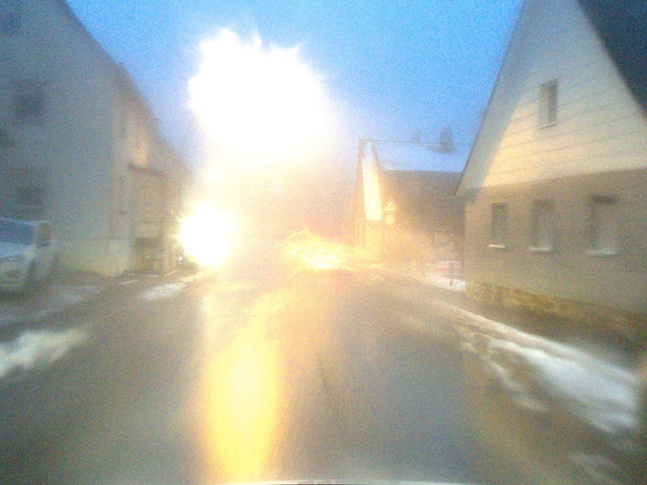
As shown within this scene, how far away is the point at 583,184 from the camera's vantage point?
11.9 metres

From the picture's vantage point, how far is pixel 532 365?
8.38 meters

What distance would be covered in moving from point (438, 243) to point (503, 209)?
21049 mm

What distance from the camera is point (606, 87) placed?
11476 mm

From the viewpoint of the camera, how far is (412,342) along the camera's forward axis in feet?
32.4

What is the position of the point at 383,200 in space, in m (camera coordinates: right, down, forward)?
(3.05, -2.04, 32.99)

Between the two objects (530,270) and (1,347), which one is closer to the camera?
(1,347)

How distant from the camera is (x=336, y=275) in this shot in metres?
28.3

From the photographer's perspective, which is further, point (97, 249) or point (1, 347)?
point (97, 249)

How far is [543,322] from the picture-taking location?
39.6ft

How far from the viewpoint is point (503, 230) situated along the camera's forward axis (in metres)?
15.5

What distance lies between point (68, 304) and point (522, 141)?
34.2 feet

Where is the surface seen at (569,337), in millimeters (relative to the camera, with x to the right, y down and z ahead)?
(3730, 1369, 9942)

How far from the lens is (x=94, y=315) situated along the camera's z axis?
40.0 feet

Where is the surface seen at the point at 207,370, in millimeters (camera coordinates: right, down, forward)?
(-1328, 1394, 7452)

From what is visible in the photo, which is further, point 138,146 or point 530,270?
point 138,146

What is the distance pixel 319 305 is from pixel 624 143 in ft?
24.2

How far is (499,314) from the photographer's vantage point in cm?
1377

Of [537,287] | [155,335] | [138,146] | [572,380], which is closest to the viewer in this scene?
[572,380]

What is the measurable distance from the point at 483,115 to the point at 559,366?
341 inches

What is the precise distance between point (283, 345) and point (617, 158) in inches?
256

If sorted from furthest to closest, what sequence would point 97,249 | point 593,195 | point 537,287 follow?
1. point 97,249
2. point 537,287
3. point 593,195

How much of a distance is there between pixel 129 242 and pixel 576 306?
17620mm
